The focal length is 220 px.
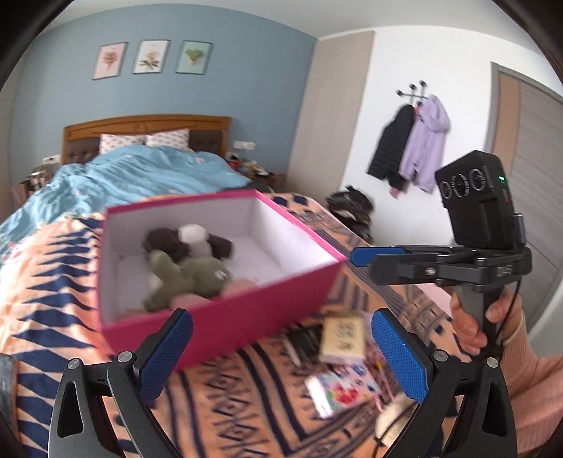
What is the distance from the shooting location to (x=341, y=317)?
0.269 metres

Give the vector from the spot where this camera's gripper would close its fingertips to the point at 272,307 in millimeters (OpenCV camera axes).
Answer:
(-11, 30, 101)

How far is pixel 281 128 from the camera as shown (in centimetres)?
220.7

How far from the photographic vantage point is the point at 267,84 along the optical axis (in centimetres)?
183.0

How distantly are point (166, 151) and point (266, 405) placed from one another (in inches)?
67.84

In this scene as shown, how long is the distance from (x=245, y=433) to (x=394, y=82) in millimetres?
2118

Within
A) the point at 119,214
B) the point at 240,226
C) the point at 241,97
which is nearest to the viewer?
the point at 119,214

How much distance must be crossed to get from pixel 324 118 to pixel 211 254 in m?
2.132

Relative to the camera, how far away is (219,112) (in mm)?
1798

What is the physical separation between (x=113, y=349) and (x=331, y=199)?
1.743m

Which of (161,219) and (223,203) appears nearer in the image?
(161,219)

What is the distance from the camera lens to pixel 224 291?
10.14 inches

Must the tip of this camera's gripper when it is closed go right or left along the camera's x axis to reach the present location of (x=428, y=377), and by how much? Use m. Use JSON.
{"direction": "right", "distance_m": 0.052}

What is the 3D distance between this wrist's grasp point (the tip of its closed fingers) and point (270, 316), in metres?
0.118

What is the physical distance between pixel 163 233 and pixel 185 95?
2.030 metres

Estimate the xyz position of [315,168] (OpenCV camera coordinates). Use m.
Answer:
(0.350, -0.846, 2.165)

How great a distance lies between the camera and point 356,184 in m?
1.800

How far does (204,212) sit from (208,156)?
1483 millimetres

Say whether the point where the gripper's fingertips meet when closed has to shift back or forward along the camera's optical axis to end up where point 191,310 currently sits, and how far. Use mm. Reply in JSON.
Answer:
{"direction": "forward", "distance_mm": 29}

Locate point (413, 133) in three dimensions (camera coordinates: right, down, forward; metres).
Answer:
(0.913, -0.807, 1.157)

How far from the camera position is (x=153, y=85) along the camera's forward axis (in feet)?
4.307

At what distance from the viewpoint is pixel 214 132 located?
1.822 metres

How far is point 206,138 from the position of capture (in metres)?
1.808

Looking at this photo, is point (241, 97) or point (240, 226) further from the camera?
point (241, 97)

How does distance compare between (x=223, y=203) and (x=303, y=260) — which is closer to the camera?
(x=303, y=260)

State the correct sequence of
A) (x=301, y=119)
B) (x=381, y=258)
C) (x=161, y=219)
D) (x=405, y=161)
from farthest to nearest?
(x=301, y=119) > (x=405, y=161) > (x=161, y=219) > (x=381, y=258)

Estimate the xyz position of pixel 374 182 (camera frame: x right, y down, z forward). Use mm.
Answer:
(769, -551, 1635)
